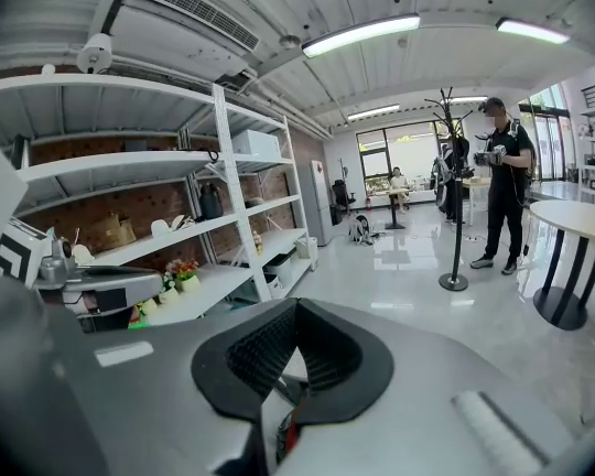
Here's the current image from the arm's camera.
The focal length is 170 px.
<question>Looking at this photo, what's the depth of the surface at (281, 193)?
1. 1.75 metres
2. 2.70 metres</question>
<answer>2</answer>
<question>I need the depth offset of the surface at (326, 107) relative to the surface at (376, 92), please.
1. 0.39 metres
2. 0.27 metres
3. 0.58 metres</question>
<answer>3</answer>
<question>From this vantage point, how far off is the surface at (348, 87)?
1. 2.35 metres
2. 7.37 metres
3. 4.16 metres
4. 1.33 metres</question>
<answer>1</answer>
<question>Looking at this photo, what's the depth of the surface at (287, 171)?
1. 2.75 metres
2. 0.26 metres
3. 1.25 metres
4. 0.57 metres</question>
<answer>1</answer>
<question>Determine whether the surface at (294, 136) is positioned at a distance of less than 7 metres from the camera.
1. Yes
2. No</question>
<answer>1</answer>
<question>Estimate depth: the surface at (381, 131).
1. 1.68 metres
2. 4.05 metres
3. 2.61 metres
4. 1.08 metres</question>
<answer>2</answer>
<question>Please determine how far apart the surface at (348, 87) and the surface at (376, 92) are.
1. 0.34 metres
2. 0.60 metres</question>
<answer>2</answer>
